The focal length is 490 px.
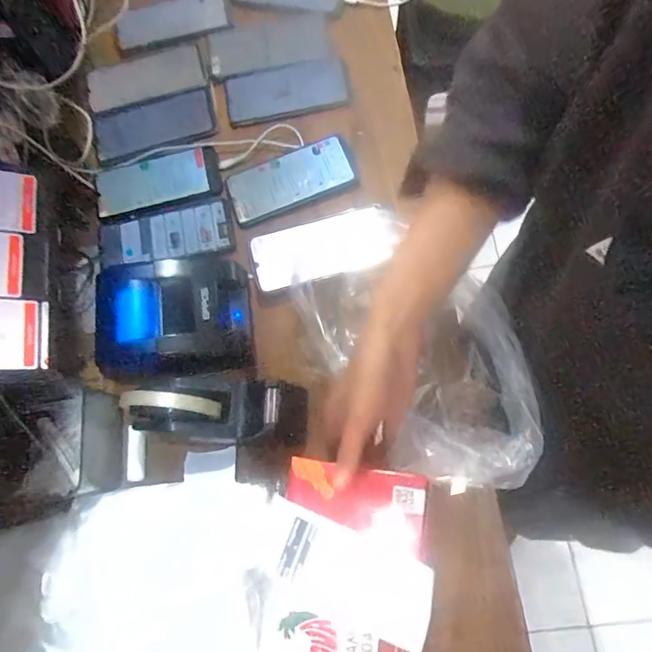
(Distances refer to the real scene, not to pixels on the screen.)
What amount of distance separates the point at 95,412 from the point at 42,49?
0.51 metres

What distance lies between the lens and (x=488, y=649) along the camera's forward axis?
1.475 feet

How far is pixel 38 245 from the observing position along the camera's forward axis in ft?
1.82

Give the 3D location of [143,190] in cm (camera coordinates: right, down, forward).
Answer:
(-23.5, -17.6, 63.9)

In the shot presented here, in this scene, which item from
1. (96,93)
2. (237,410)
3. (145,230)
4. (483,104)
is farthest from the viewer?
(96,93)

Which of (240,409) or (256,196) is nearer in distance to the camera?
(240,409)

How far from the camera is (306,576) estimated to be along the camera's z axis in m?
0.37

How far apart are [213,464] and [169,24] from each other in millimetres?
628

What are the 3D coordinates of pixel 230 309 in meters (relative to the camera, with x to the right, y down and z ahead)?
(-0.103, -0.018, 0.536)

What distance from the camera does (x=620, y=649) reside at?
1071 millimetres

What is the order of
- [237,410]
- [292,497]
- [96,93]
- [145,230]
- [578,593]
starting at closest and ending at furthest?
[292,497] → [237,410] → [145,230] → [96,93] → [578,593]

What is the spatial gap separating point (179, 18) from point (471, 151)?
1.937ft

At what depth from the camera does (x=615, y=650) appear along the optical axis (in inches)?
42.19

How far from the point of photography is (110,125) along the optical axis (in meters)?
0.69

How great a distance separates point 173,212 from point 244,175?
0.328 ft

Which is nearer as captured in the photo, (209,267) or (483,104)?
(483,104)

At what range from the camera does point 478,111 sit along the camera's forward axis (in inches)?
13.27

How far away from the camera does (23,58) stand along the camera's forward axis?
668 millimetres

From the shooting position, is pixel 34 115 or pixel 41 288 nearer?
pixel 41 288

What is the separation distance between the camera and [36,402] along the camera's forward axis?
53.7cm

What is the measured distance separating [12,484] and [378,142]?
70.1 centimetres

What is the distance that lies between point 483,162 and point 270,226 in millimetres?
317

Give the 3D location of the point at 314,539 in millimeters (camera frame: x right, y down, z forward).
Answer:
(-8, 162, 375)
